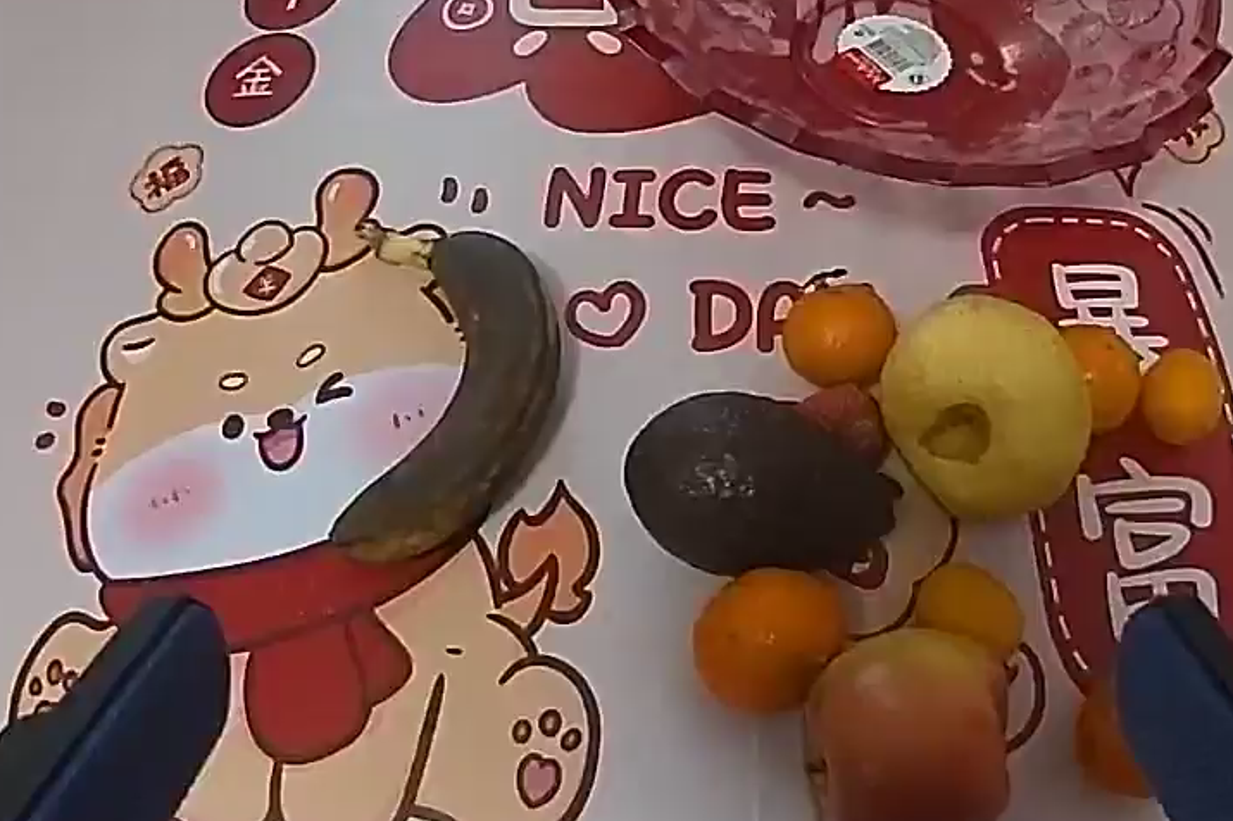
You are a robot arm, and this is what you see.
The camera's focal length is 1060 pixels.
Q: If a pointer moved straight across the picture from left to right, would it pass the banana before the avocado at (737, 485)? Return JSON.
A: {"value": "yes"}
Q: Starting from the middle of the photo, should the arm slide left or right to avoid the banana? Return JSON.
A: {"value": "right"}
